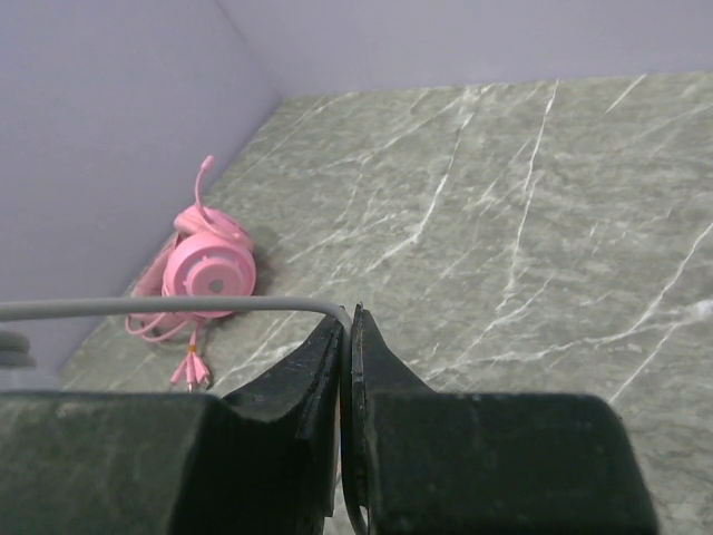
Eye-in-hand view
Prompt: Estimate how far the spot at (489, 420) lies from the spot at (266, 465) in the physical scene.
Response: 3.2 cm.

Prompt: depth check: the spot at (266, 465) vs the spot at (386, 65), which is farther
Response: The spot at (386, 65).

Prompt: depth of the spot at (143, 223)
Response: 74.0 cm.

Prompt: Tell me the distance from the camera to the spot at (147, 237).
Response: 74.9 cm.

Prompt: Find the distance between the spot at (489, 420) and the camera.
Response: 3.3 cm.

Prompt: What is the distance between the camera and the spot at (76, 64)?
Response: 62.9 cm.

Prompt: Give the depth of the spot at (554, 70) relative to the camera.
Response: 53.1 cm.

